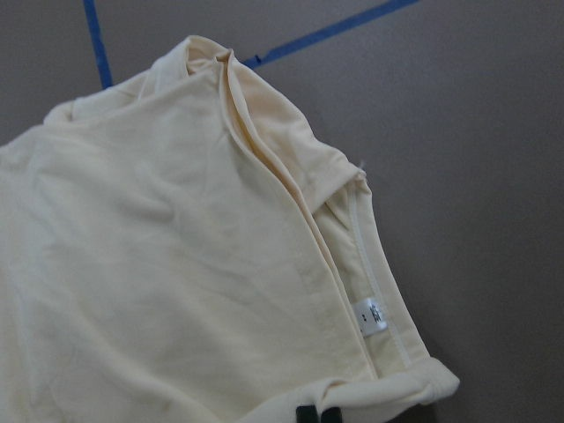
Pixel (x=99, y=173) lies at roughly 12.3 inches from the camera.
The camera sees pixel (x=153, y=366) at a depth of 10.6 inches.
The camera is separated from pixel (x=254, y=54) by 12.9 inches.
